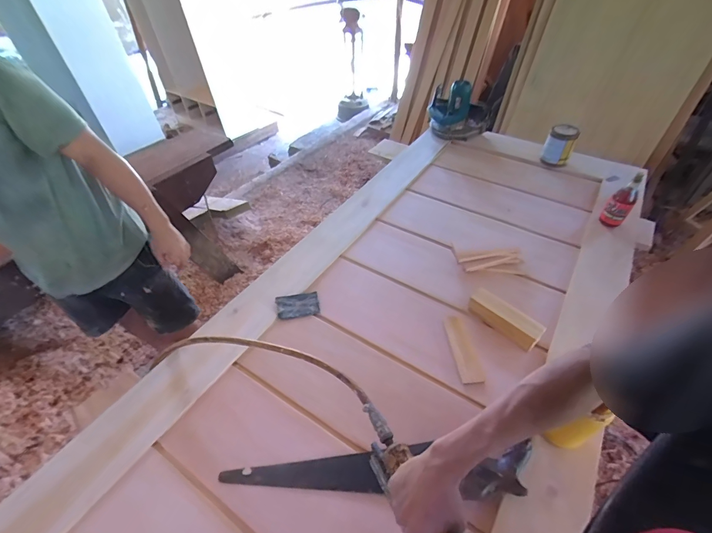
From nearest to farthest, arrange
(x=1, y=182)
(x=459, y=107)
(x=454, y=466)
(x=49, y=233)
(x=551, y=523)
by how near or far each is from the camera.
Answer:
(x=454, y=466), (x=551, y=523), (x=1, y=182), (x=49, y=233), (x=459, y=107)

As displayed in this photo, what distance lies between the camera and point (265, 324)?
0.971 m

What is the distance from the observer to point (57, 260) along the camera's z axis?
978mm

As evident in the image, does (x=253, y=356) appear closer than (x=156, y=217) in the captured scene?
Yes

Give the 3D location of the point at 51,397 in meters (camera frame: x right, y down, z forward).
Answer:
(-1.169, 0.502, 1.356)

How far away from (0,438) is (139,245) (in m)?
0.809

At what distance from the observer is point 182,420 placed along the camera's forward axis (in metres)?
0.753

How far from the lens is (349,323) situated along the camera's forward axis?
0.917 m

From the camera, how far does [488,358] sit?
32.90 inches

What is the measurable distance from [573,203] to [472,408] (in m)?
0.911

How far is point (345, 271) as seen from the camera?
101.9cm

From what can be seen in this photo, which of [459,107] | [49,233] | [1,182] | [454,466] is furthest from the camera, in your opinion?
[459,107]

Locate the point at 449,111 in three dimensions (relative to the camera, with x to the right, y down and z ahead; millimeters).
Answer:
(421, -700, 1599)

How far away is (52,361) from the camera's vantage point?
1421mm

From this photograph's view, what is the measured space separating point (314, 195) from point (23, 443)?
84.42 inches

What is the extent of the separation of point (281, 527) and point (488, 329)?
618 millimetres

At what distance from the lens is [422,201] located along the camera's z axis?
1.293m

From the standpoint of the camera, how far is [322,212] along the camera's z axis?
8.540 feet

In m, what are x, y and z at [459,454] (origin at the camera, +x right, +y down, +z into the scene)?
(0.136, 0.246, 0.463)

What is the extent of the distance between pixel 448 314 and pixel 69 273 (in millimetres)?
1083

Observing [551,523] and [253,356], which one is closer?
[551,523]

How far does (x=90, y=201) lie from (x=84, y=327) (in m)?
0.517

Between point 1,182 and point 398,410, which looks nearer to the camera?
point 398,410
